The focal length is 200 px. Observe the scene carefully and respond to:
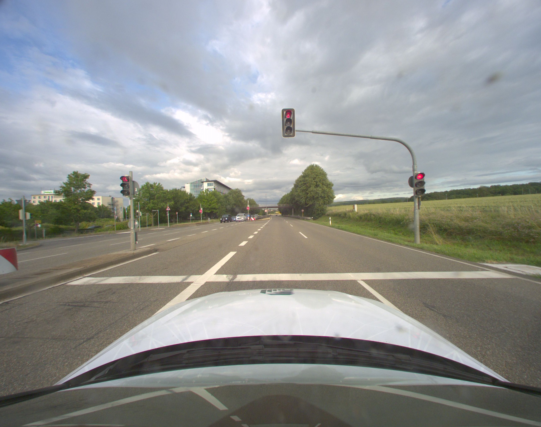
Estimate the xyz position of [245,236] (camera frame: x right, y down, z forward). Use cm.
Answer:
(-206, 166, 1425)

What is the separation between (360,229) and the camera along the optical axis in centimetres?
1850

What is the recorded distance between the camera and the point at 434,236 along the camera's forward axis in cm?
1029

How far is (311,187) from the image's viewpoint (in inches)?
1805

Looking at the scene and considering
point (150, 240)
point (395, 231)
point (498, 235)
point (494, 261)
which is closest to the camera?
point (494, 261)

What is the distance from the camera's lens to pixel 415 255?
6.98 m

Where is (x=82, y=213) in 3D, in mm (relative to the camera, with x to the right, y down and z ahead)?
(-38087, 188, 40149)

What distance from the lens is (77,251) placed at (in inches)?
431

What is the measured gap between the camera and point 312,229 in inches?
767

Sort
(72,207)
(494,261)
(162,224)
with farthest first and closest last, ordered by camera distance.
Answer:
(162,224) > (72,207) > (494,261)

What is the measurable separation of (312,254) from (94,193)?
5655cm

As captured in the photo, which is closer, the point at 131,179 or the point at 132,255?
the point at 132,255

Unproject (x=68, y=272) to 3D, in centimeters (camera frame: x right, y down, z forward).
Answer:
(-535, 154, 525)

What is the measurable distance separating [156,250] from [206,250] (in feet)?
7.45

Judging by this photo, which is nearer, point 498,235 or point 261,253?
point 261,253

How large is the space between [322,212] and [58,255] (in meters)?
43.3

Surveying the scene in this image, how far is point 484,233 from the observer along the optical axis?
32.0 ft

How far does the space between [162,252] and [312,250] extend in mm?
6353

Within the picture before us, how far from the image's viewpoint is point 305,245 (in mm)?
9601

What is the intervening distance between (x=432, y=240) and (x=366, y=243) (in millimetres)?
3505

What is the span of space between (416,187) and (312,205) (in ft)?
126

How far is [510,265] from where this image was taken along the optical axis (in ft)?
19.0

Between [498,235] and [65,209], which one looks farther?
[65,209]
